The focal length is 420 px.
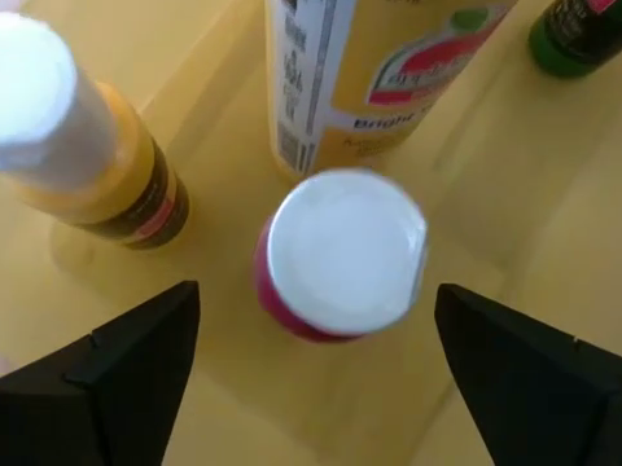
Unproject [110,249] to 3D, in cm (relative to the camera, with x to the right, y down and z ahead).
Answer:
(-7.9, 0.6, 16.0)

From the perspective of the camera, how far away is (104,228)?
107mm

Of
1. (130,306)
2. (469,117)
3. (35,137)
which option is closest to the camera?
(35,137)

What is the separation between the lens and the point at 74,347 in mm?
68

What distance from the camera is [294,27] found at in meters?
0.076

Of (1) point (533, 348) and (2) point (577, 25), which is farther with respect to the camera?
(2) point (577, 25)

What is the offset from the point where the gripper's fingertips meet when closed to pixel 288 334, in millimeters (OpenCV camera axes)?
(-11, 19, 52)

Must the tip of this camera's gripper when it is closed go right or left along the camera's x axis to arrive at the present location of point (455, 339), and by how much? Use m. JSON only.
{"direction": "right", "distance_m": 0.030}

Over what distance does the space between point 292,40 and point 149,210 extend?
61mm

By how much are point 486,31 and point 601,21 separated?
118 millimetres

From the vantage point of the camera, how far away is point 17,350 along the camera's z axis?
151mm

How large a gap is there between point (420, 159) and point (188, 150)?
0.316 feet

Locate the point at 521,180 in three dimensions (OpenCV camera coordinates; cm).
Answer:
(8.7, -2.2, 18.1)

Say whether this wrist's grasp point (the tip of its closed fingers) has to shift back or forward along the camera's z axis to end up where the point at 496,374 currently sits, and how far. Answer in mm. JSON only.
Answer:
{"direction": "back", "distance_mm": 27}

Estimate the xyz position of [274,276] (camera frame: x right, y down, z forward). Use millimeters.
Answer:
(-6, 7, 64)

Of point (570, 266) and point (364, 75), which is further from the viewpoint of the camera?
point (570, 266)

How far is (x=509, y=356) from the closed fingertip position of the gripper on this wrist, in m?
0.046

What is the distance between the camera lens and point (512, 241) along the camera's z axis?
0.176 m

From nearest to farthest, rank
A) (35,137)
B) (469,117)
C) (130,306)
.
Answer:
1. (35,137)
2. (130,306)
3. (469,117)

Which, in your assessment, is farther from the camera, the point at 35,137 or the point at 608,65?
the point at 608,65

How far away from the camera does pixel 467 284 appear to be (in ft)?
0.561

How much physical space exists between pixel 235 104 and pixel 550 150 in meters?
0.134

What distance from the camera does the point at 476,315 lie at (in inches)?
3.51

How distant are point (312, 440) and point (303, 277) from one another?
0.377 ft

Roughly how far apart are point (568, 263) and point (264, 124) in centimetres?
13.6

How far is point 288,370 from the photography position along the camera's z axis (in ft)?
0.522

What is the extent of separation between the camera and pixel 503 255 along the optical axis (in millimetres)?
174
